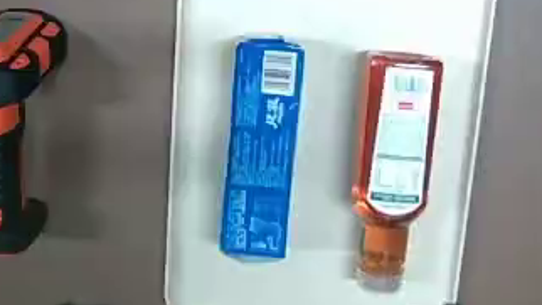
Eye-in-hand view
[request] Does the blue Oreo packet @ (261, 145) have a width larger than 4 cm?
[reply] yep
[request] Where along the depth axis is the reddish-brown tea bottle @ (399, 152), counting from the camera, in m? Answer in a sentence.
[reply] The z-distance from the camera to the reddish-brown tea bottle @ (399, 152) is 0.515 m.
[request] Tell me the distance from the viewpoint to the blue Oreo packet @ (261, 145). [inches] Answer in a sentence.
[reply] The blue Oreo packet @ (261, 145) sits 20.4 in from the camera.
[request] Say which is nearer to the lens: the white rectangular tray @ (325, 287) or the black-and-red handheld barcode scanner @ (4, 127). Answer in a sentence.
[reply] Comparing how far the white rectangular tray @ (325, 287) and the black-and-red handheld barcode scanner @ (4, 127) are from the camera, the nearer is the black-and-red handheld barcode scanner.
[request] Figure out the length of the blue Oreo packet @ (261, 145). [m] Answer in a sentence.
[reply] Measured end to end, the blue Oreo packet @ (261, 145) is approximately 0.179 m.
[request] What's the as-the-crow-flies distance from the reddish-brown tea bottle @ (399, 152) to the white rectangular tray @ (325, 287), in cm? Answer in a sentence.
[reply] distance from the reddish-brown tea bottle @ (399, 152) to the white rectangular tray @ (325, 287) is roughly 16.4 cm
